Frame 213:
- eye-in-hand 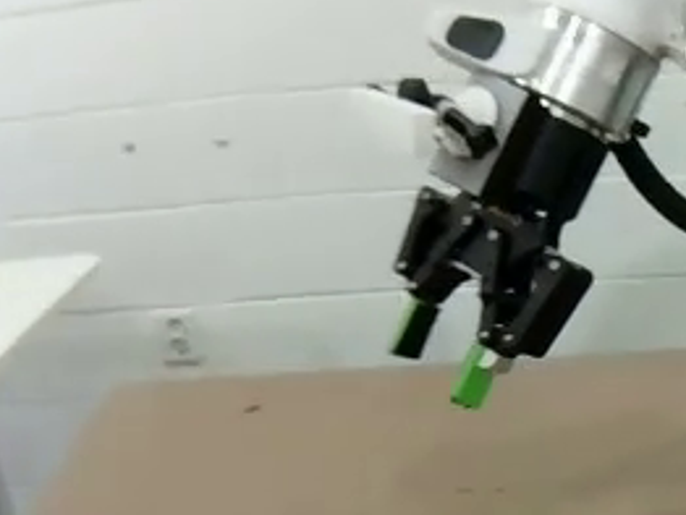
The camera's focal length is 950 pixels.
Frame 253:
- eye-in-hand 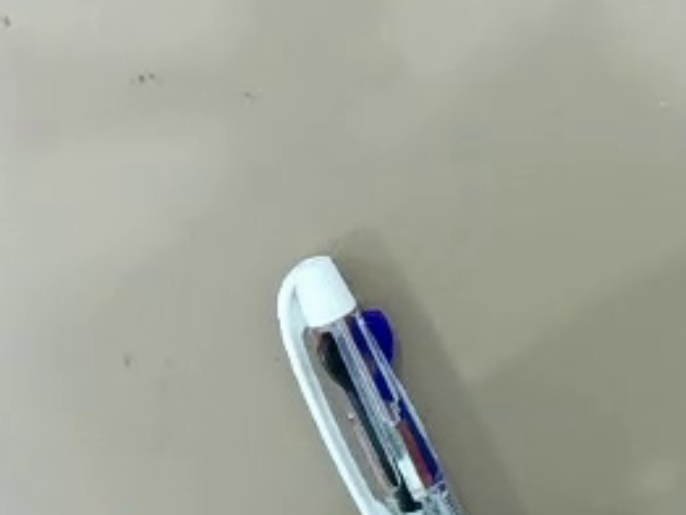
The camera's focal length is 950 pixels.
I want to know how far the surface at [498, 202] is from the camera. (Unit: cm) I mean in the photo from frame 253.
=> 13 centimeters
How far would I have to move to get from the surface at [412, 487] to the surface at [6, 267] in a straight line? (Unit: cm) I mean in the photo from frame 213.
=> 84 centimeters
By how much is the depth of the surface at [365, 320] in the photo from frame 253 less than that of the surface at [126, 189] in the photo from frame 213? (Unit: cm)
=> 164 centimeters
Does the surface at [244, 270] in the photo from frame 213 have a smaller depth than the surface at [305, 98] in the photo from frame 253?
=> no
